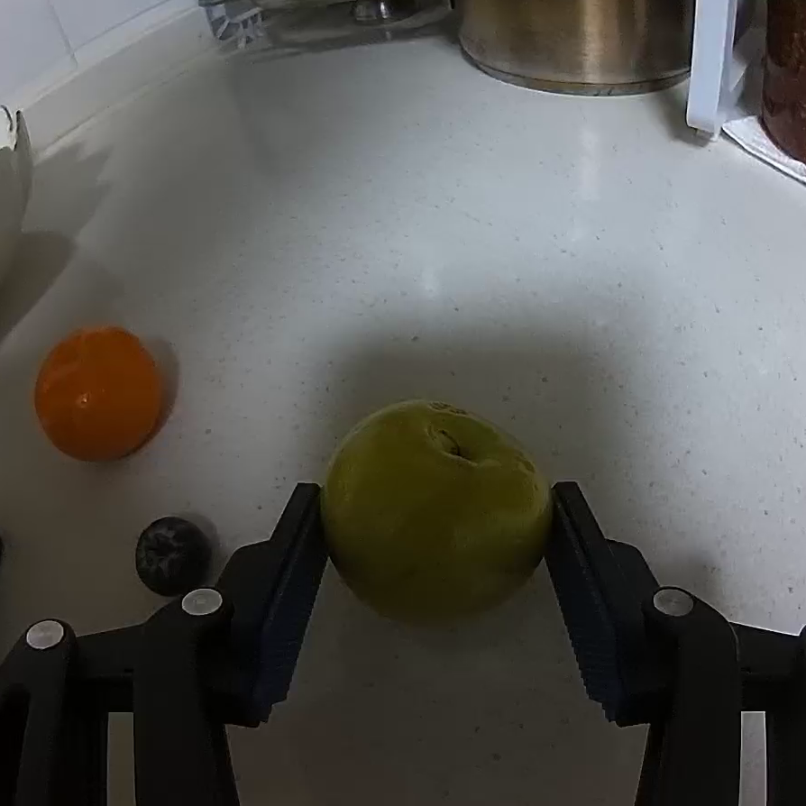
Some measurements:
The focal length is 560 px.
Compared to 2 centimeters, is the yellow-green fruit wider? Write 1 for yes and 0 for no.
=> 1
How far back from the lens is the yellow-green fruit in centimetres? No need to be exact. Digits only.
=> 9
